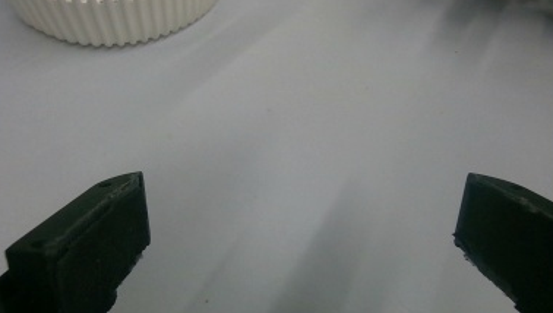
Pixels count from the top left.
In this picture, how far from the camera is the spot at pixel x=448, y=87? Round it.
Somewhere near 23 cm.
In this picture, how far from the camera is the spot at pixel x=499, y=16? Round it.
Somewhere near 31 cm.
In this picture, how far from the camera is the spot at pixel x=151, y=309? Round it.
Somewhere near 12 cm.
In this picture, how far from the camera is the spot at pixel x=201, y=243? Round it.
Somewhere near 14 cm.
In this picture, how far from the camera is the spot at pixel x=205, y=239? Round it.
Somewhere near 14 cm.
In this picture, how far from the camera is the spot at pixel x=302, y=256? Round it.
Somewhere near 14 cm.
